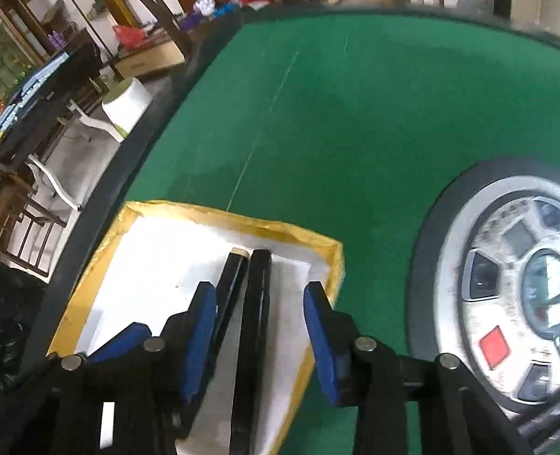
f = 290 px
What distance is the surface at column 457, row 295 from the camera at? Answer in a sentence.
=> In this image, the depth of the surface at column 457, row 295 is roughly 0.148m.
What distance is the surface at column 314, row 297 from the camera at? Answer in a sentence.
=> In this image, the depth of the surface at column 314, row 297 is roughly 0.111m.
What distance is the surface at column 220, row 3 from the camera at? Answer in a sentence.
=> In this image, the depth of the surface at column 220, row 3 is roughly 1.709m.
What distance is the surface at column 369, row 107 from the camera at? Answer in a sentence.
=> In this image, the depth of the surface at column 369, row 107 is roughly 0.235m.
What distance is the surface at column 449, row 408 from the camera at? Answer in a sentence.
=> In this image, the depth of the surface at column 449, row 408 is roughly 0.053m.
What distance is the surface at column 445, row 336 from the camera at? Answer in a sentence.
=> In this image, the depth of the surface at column 445, row 336 is roughly 0.140m.
